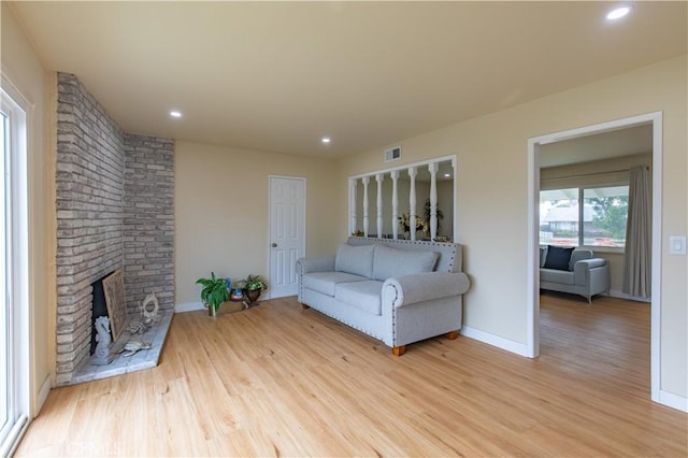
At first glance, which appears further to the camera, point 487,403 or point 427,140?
point 427,140

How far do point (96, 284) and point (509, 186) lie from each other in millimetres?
3987

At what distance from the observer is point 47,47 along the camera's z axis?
6.79 feet

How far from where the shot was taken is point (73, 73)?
7.95 ft

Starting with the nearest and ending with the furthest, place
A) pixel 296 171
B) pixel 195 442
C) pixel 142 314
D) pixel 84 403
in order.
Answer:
1. pixel 195 442
2. pixel 84 403
3. pixel 142 314
4. pixel 296 171

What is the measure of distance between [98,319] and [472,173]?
3.82 metres

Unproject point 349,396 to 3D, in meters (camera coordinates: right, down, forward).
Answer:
(0.04, 1.21, 2.34)

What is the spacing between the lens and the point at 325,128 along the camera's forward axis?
3811 mm

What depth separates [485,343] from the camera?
336 cm

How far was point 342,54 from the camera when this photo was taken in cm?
214

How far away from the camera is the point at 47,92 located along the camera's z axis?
2.34 metres

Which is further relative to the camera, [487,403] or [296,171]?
[296,171]

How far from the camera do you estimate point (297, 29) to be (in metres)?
1.88

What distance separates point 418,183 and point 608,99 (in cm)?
543

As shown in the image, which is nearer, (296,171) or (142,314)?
(142,314)

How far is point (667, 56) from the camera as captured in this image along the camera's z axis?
218 centimetres

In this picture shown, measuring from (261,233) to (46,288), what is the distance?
9.59 feet

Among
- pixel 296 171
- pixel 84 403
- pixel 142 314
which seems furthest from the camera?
pixel 296 171

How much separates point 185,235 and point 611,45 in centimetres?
479

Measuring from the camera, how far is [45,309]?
228cm

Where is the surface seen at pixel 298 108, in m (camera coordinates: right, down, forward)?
(-0.44, -1.17, 3.14)

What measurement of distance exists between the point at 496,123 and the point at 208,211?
12.7 feet

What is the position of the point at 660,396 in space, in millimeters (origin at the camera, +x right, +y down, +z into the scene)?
(2189, 1156, 2234)
